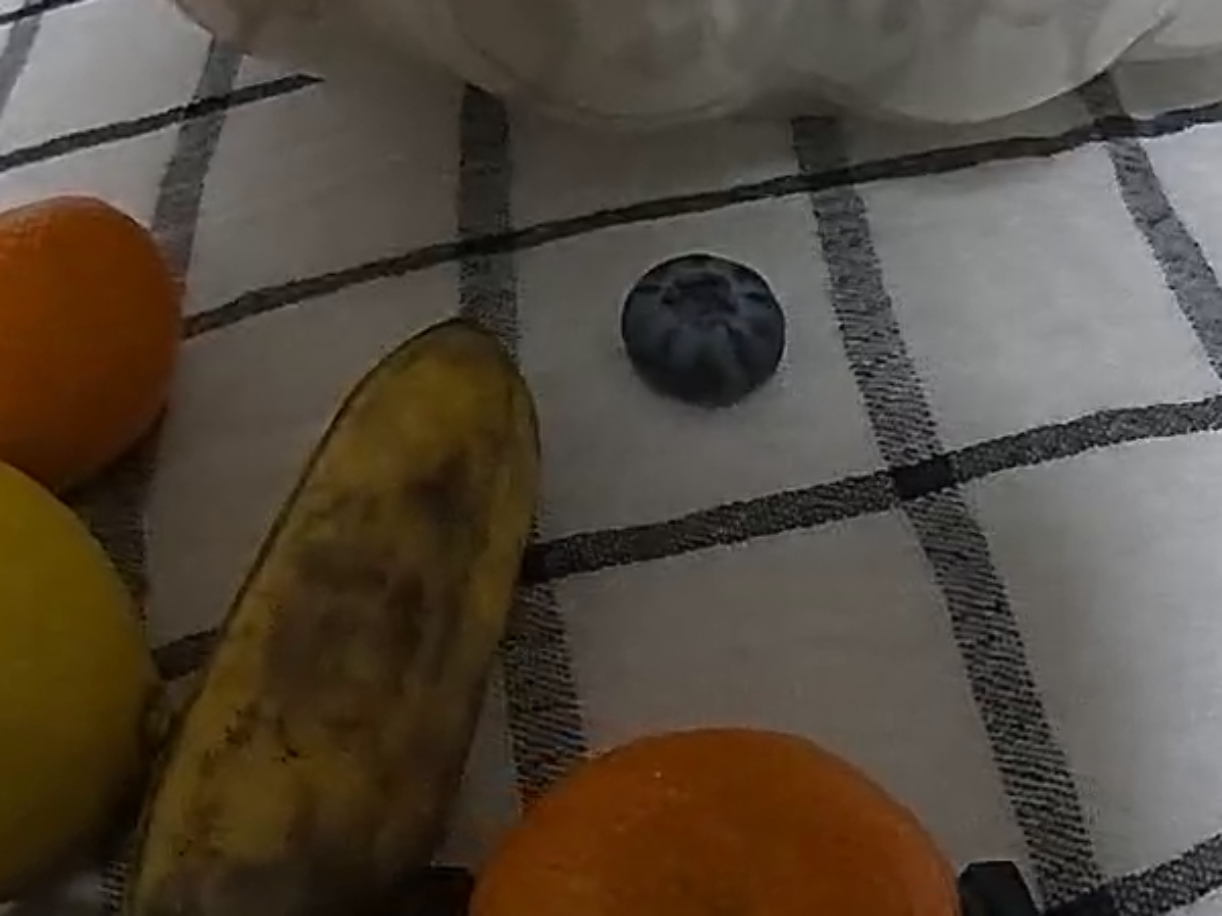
[request] If this photo were rotated 90 degrees clockwise, would the spotted banana be above or below the blueberry?
a: below
b: above
[reply] b
[request] Horizontally speaking, is the spotted banana between the blueberry and the left edge of the image?
a: yes
b: no
[reply] a
